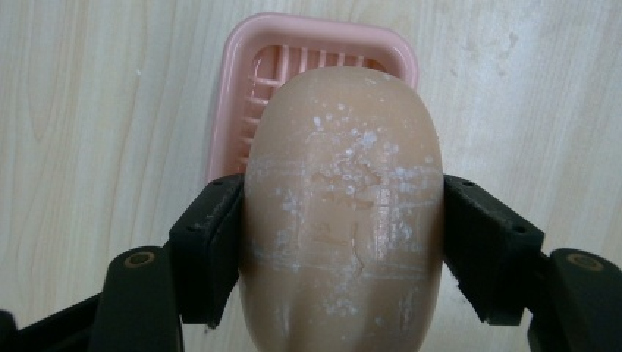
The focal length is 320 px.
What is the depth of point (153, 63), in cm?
17.1
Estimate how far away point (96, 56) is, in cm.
17.3
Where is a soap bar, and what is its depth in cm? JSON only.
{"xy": [342, 255], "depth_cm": 7.1}
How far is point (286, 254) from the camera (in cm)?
7.3
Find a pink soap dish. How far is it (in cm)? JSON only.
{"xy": [282, 46], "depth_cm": 14.7}
